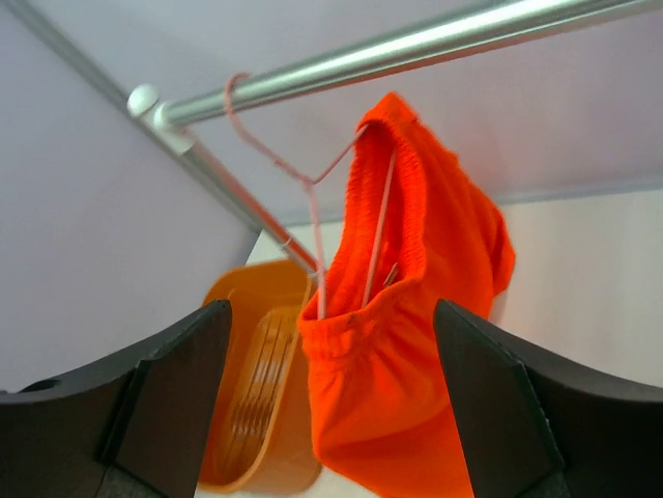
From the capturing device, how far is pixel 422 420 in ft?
1.351

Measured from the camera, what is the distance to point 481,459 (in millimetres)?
101

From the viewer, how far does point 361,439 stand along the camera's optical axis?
13.69 inches

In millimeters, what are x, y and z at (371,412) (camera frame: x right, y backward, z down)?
(31, -353, 138)

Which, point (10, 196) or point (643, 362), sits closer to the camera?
point (643, 362)

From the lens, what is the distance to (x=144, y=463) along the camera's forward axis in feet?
0.267

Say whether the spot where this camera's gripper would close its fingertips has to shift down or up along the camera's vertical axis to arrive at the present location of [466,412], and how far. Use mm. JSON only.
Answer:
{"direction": "down", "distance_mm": 25}

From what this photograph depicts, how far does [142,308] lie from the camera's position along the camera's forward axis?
0.929 meters

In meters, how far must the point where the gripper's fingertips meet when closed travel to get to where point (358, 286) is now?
0.253

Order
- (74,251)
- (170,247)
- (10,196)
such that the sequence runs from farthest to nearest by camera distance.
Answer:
(170,247), (74,251), (10,196)

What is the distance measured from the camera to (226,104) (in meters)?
0.284

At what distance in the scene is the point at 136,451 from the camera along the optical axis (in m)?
0.078

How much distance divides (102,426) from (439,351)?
0.343 ft

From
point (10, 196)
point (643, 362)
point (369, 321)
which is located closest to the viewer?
point (369, 321)

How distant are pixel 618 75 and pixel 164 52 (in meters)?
0.740

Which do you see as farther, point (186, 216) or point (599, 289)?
point (186, 216)

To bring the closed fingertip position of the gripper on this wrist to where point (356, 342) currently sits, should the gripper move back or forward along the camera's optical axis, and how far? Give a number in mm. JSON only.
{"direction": "forward", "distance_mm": 186}

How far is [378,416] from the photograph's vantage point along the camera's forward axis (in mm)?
359

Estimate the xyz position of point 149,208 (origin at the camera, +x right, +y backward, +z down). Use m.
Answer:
(-0.436, -0.947, -0.106)

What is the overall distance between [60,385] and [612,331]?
0.635 metres

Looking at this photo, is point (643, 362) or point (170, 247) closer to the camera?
point (643, 362)

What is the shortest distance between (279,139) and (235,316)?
38.3 centimetres

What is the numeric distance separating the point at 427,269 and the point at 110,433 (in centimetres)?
38.1

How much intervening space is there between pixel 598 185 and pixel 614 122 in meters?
0.123

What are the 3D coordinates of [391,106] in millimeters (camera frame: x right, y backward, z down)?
(61, -442, -161)

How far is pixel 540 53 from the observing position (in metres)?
0.532

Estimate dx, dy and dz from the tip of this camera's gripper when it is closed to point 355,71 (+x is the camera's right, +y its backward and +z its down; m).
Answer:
(0.013, -0.066, -0.116)
